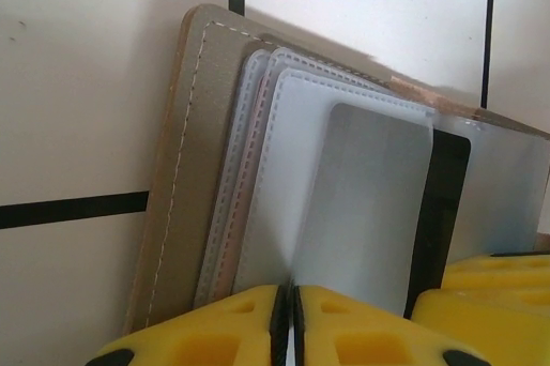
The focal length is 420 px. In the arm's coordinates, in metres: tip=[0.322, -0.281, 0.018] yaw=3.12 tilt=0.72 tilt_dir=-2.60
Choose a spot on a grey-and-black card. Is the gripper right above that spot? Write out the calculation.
Grey-and-black card: at (370, 200)
Where the gripper would land: (287, 304)
Offset right in the image ≈ 0.025 m
Offset up in the image ≈ 0.021 m
Image right, in the arm's axes = (cos(yaw), sin(yaw)) = (cos(3.12), sin(3.12)) = (-1.000, 0.022)
Image up, in the arm's axes = (-sin(yaw), cos(yaw)) = (-0.022, -1.000)
Move = offset right * image right + offset up * image up = 0.025 * (-1.000, 0.022) + 0.021 * (-0.022, -1.000) = (-0.025, -0.020) m
New position = tip + move = (0.322, -0.281) + (-0.025, -0.020) = (0.297, -0.301) m
Distance to move = sqrt((-0.025)^2 + (-0.020)^2) = 0.032 m
Lined up (within 0.02 m)? 0.032 >= 0.02, so no
